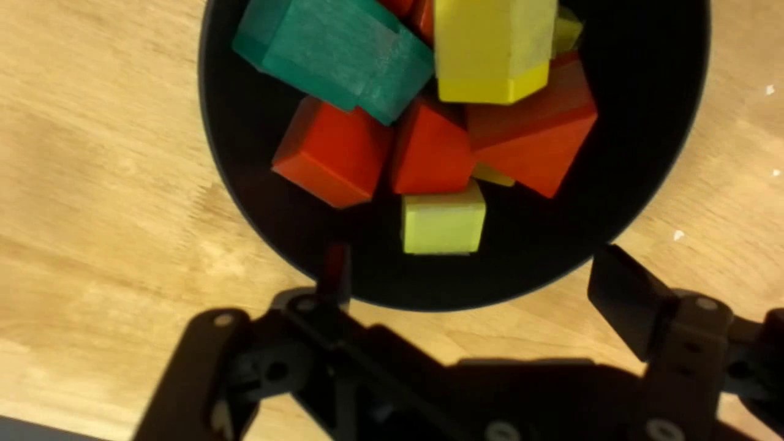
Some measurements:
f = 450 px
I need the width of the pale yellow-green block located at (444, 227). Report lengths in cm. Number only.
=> 3.5
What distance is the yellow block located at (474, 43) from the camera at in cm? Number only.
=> 14.5
